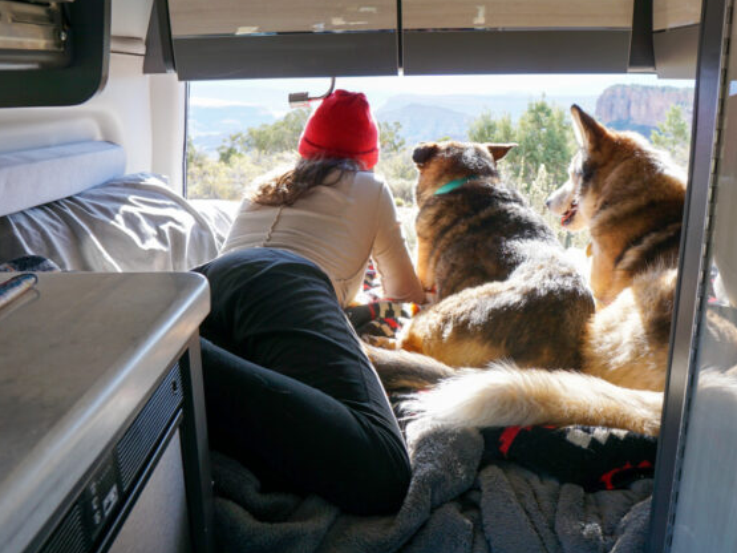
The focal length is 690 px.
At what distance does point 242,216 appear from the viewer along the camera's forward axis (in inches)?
78.0

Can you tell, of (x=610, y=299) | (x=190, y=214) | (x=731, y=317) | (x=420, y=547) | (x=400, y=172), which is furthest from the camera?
(x=400, y=172)

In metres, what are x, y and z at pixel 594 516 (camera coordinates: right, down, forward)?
(0.34, 0.36, 1.02)

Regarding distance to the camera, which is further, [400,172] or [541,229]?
[400,172]

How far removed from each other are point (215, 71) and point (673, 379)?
192 cm

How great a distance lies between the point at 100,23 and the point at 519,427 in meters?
0.88

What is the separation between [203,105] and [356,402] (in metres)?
1.97

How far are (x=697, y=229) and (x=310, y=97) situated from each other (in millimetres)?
1921

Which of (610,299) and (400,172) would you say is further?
(400,172)

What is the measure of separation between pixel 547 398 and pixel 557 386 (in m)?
0.03

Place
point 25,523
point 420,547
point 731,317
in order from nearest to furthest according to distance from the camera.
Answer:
point 25,523 → point 731,317 → point 420,547

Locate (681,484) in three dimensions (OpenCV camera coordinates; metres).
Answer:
(0.41, 0.27, 0.88)

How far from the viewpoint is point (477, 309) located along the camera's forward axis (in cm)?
168

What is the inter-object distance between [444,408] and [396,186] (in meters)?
1.72

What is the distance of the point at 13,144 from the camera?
1.78m

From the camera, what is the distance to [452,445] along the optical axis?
1107 millimetres

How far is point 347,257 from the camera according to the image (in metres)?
2.00

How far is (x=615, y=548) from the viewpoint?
97 centimetres

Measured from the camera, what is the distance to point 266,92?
2.57 metres

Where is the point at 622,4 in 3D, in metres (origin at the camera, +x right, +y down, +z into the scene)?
(0.82, -0.88, 2.19)

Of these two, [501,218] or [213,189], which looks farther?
[213,189]

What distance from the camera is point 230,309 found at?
1263 millimetres

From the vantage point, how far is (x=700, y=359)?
2.73 feet
